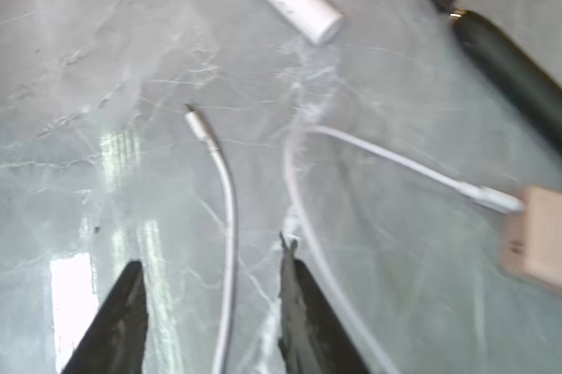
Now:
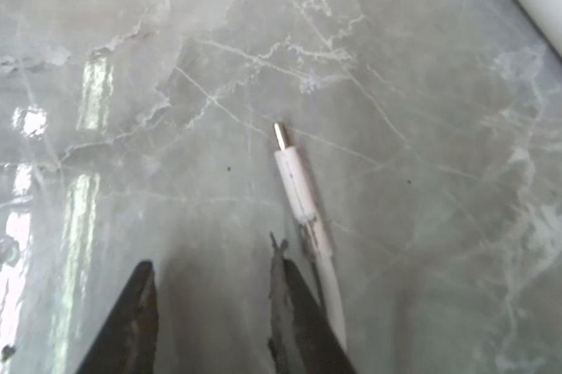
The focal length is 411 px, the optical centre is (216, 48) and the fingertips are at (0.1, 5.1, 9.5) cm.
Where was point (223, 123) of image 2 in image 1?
[165, 113]
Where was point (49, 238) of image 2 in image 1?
[102, 183]
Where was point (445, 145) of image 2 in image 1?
[263, 91]
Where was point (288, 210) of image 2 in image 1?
[196, 138]
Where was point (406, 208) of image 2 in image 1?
[250, 123]
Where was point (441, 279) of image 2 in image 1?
[268, 146]
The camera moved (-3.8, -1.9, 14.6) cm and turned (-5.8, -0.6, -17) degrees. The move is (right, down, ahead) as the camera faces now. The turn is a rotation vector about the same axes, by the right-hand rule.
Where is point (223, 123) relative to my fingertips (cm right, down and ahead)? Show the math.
Match in image 1: (165, 113)
Lens distortion: small, but non-square pixels can throw off triangulation
Depth by eye ≈ 11.8 cm
Right of the camera ≈ 0.2 cm
Down from the camera ≈ 2.0 cm
Offset = (right, down, depth) - fingertips = (0.2, 2.0, 11.8) - (0.1, 5.1, 9.5) = (0.1, -3.1, 2.3) cm
Between the fingers? no
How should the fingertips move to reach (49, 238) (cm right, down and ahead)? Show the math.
Match in image 1: (102, 183)
Lens distortion: small
Without the rotation = (102, 183) rotated by (5.8, 0.6, 17) degrees = (82, 101)
Disparity in y = 101 - 238 = -137 px
Pixels from centre = 101 - 48 = 53 px
Depth = (focal length · move down - pixels from centre · move ahead) / disparity = (411 · (-1.9) - 53 · 14.6) / (-137) = (-780.9 - 773.8) / (-137) = -1554.7 / (-137) = 11.3 cm
Right of the camera ≈ -4.6 cm
Down from the camera ≈ 4.9 cm
Offset = (right, down, depth) - fingertips = (-4.6, 4.9, 11.3) - (0.1, 5.1, 9.5) = (-4.7, -0.2, 1.8) cm
Between the fingers? no
